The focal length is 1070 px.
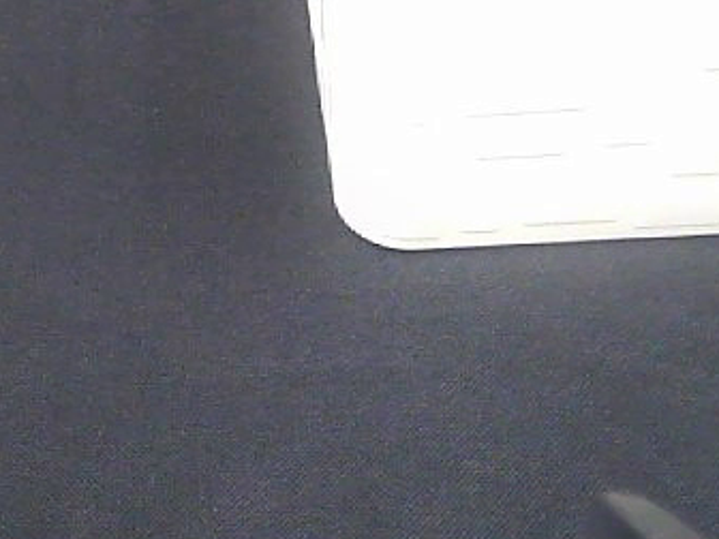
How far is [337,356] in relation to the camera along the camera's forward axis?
0.436 m

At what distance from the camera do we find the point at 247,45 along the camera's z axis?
0.566 m

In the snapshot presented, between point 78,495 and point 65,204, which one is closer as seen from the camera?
point 78,495

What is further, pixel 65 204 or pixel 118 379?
pixel 65 204

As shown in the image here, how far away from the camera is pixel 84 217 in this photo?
478 mm

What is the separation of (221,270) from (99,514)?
12.5 cm

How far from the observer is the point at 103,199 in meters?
0.485

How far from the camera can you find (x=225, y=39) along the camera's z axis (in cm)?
56.9

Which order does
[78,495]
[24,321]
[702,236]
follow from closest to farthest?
[78,495] < [24,321] < [702,236]

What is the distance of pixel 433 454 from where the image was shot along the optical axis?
408 mm

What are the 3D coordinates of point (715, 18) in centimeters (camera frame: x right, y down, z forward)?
(12.0, -8.5, 38.2)

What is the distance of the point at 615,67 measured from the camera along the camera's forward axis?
396mm

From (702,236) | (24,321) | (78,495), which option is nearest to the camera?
(78,495)

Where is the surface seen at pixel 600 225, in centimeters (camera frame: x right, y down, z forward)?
(10.3, -1.9, 47.1)

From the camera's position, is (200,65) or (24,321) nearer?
(24,321)

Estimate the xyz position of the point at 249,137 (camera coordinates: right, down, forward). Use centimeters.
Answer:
(-5.4, -6.4, 51.9)

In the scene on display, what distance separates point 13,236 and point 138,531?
0.524 feet

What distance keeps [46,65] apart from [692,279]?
33.0 centimetres

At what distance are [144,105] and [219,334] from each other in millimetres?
150

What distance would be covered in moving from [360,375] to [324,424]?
0.028 metres

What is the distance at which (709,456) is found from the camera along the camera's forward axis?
0.415m

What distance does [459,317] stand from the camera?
45.4cm

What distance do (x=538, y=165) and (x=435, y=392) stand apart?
9.9 cm
